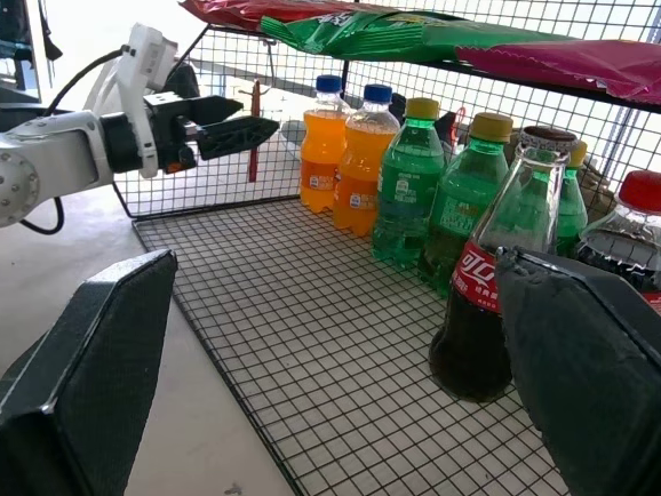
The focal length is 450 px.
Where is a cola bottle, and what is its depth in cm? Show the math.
Position in the image: (469, 358)
Opposite edges: (458, 395), (550, 128)
Size in the image = √((550 − 458)² + (395 − 128)²) = 282 px
Real size ≈ 18.3 cm
Distance = focal length × real size ÷ size in the image = 450 × 18.3 ÷ 282 = 29.2 cm
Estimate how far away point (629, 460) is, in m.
0.060
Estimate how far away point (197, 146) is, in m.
0.392
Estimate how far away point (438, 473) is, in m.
0.256
